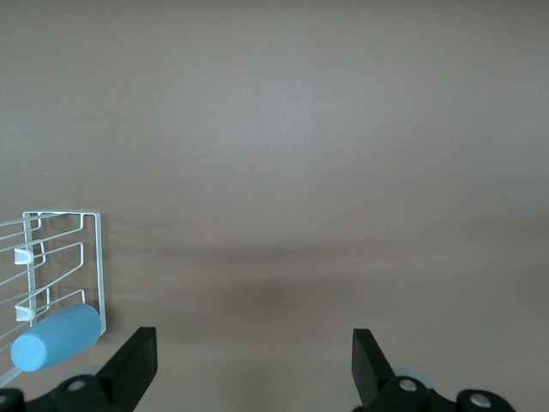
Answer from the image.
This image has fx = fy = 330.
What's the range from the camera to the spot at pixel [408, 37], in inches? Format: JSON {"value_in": 21.3}
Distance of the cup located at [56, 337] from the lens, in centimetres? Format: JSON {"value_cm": 48.1}
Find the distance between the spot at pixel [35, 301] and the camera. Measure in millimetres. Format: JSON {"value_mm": 606}
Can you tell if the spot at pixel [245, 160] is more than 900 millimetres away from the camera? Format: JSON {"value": false}
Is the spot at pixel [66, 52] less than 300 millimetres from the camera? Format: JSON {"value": false}
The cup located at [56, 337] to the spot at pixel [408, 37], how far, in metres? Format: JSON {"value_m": 0.717}
